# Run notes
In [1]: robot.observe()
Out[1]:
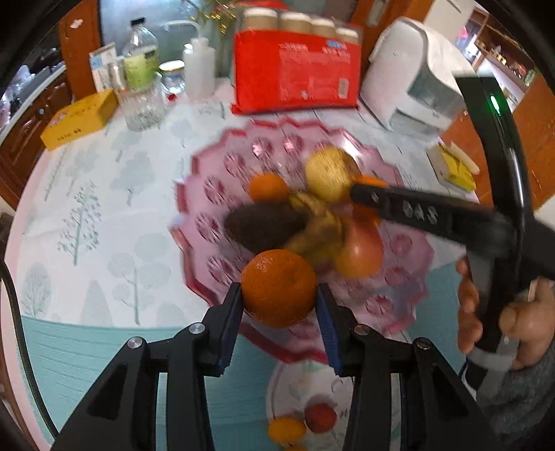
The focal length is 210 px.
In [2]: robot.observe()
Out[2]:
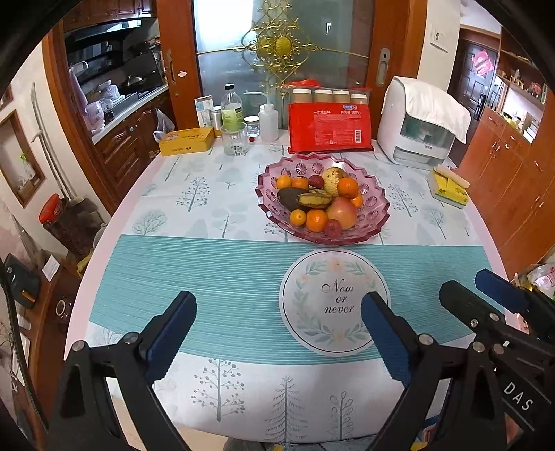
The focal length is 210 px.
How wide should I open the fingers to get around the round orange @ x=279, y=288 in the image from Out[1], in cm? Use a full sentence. A gripper closing on the round orange @ x=279, y=288 in the image from Out[1] needs an opening of about 4.1 cm.
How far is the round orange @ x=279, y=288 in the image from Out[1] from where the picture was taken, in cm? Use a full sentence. Seen from the camera, the round orange @ x=279, y=288 in the image from Out[1] lies at a depth of 10.5 cm.
